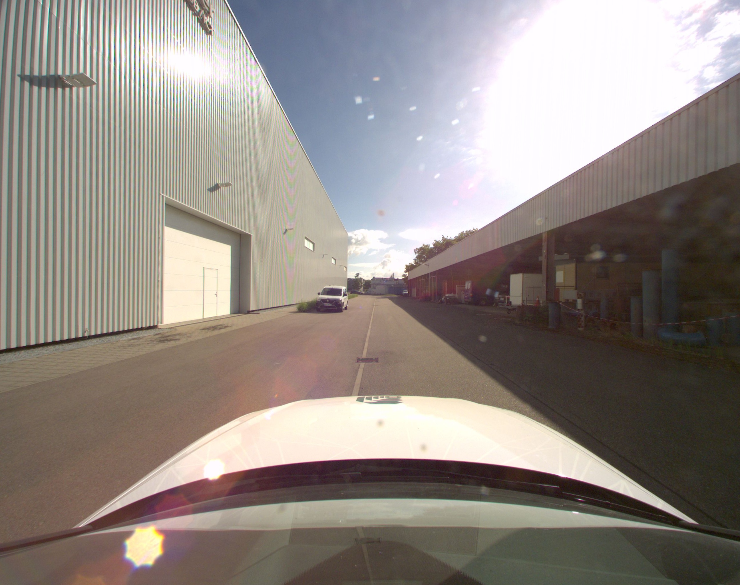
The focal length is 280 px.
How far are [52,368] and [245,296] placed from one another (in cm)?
1089

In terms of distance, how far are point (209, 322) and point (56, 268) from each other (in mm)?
5459

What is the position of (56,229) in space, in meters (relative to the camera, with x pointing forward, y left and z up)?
(6.18, 7.11, 1.35)

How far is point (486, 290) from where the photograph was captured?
2433cm

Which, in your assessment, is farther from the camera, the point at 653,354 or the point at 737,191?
the point at 737,191

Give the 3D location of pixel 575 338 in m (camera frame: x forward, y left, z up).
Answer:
(8.10, -5.85, -1.37)

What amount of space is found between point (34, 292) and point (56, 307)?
0.52 m

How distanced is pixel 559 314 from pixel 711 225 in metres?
10.9

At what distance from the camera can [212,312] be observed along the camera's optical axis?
13.1 metres

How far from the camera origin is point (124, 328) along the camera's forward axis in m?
7.83

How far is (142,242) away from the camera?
27.6 feet

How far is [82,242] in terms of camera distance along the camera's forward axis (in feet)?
21.9

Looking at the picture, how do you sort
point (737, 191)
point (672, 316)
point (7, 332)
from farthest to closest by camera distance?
point (737, 191) → point (672, 316) → point (7, 332)

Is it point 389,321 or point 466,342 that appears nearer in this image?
point 466,342

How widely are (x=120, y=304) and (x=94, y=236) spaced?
189 cm

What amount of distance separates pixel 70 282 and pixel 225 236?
26.3 ft

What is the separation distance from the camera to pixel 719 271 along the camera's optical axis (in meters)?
12.6

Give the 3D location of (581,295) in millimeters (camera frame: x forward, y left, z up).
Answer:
(9567, -7143, -163)

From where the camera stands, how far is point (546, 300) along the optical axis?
11758mm

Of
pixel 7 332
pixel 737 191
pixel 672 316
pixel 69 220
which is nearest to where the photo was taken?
pixel 7 332

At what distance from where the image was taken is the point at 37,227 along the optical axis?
581 cm

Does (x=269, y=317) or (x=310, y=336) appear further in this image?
(x=269, y=317)

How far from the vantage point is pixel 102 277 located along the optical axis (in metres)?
7.19
